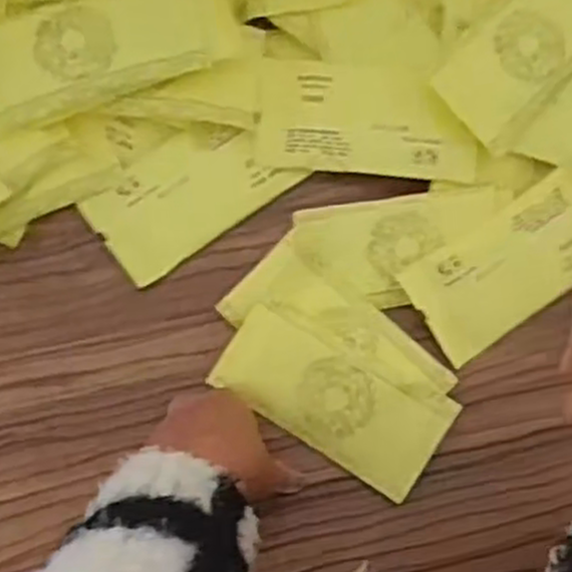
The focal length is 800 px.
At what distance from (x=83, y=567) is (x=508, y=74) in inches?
18.58

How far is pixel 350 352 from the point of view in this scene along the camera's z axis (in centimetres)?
61.5

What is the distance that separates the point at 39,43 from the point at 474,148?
1.106ft

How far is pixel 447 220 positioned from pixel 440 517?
233 mm

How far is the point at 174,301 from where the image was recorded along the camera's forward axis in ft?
2.149

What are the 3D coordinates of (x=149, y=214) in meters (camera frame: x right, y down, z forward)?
(-0.106, -0.053, 0.670)

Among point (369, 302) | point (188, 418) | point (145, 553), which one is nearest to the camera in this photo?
point (145, 553)

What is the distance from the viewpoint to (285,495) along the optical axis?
23.64 inches

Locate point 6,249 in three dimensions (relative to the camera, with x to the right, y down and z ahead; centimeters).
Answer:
(-21.5, -2.4, 66.9)

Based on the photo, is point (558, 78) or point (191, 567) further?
point (558, 78)

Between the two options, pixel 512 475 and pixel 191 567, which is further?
pixel 512 475

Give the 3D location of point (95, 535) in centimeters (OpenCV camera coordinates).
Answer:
(-10.0, 13.2, 42.1)

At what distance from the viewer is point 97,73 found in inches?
25.77

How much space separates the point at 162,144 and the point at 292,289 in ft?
0.542

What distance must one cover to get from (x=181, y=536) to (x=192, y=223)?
1.008 feet

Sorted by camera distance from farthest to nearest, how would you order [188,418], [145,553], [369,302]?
1. [369,302]
2. [188,418]
3. [145,553]

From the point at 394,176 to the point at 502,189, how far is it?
0.282 ft

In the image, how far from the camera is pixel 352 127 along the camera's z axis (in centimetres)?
65.7

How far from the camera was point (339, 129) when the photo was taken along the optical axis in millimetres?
661

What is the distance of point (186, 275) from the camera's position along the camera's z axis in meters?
0.658

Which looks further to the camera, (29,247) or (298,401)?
(29,247)

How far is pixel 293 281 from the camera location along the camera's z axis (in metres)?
0.629

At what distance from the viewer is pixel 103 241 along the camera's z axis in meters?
0.662
